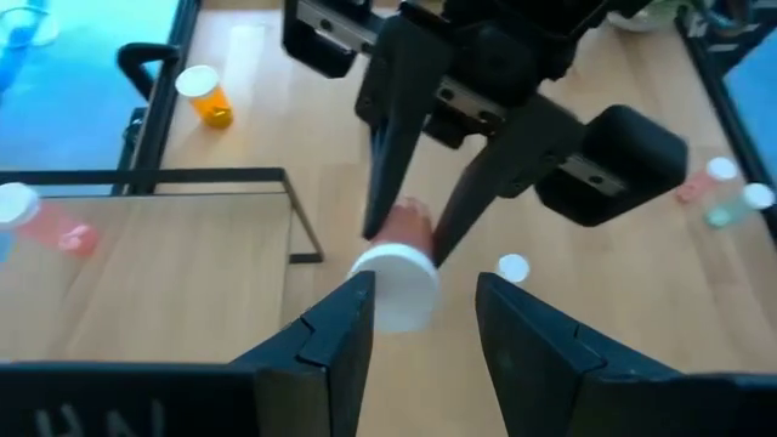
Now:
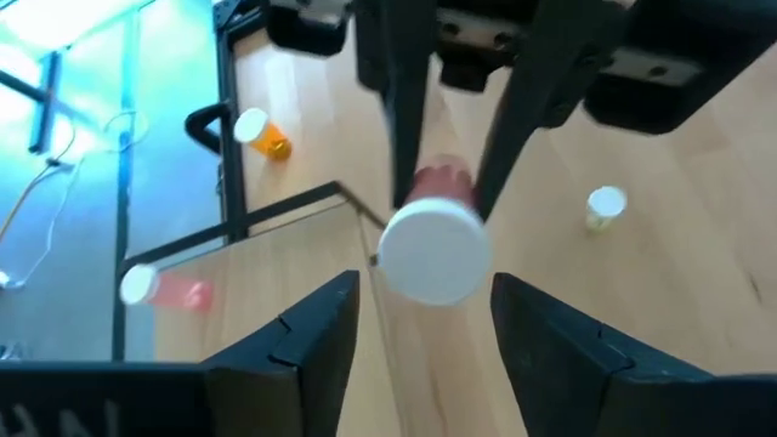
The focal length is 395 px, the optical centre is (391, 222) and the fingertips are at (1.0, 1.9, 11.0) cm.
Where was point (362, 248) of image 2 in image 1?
[286, 242]
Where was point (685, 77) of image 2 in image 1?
[614, 190]
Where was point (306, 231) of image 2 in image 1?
[229, 207]
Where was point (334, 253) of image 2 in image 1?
[255, 238]
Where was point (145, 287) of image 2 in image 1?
[18, 210]
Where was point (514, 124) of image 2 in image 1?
[480, 188]
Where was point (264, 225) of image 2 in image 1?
[177, 187]
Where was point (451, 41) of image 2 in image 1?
[443, 102]
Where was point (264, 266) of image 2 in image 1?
[169, 230]
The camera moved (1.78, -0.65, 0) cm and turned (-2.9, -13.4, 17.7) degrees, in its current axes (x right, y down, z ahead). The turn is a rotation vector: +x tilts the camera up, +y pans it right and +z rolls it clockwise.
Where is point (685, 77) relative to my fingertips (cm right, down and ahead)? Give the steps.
In image 1: (614, 190)
Lens distortion: small
Without the rotation = (614, 190) rotated by (2.9, 13.4, -17.7) degrees = (730, 67)
Disparity in x = 730 - 685 = 45 px
Pixels from centre = 730 - 391 = 339 px
Depth = (focal length * move right - pixels from centre * move ahead) / disparity = (395 * 1.78 - 339 * 0) / 45 = (703.1 - 0) / 45 = 703.1 / 45 = 15.6 cm
Right of the camera: about 11.8 cm
Down from the camera: about -5.8 cm
From the fingertips = (right, down, depth) - fingertips = (11.8, -5.8, 15.6) - (1.0, 1.9, 11.0) = (10.8, -7.7, 4.6) cm
Between the fingers? no
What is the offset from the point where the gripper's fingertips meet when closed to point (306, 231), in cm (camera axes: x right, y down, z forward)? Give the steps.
In image 1: (229, 207)
Lens distortion: small
Without the rotation = (229, 207) rotated by (2.9, 13.4, -17.7) degrees = (328, 222)
Disparity in x = 328 - 306 = 22 px
Pixels from centre = 328 - 391 = -63 px
Depth = (focal length * move right - pixels from centre * move ahead) / disparity = (395 * 1.78 - (-63) * 0) / 22 = (703.1 - 0) / 22 = 703.1 / 22 = 32.0 cm
Right of the camera = (x - centre x) * depth / focal length = (306 - 391) * 32.0 / 395 = -6.9 cm
Down from the camera = (y - centre y) * depth / focal length = (231 - 222) * 32.0 / 395 = 0.7 cm
From the fingertips = (right, down, depth) - fingertips = (-6.9, 0.7, 32.0) - (1.0, 1.9, 11.0) = (-7.9, -1.2, 21.0) cm
Between the fingers? no
